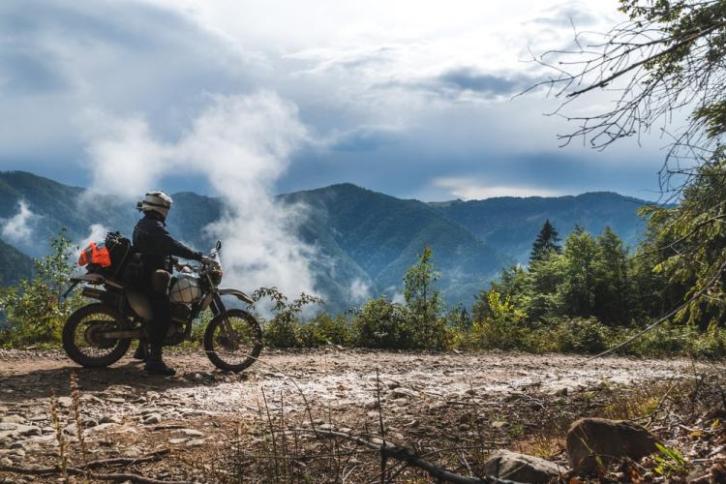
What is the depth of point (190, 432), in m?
5.129
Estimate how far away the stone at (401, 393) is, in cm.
695.7
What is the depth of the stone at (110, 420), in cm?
542.8
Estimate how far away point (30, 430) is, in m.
4.918
